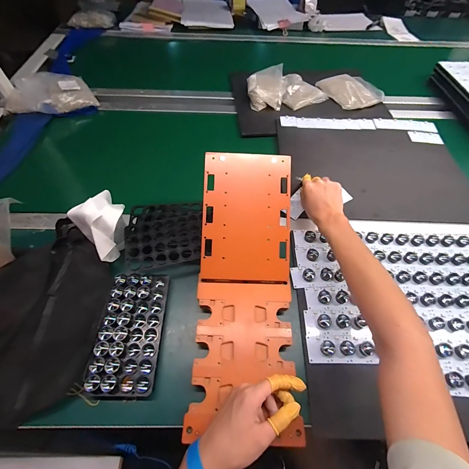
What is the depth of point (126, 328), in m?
0.416
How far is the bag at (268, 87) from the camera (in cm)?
81.7
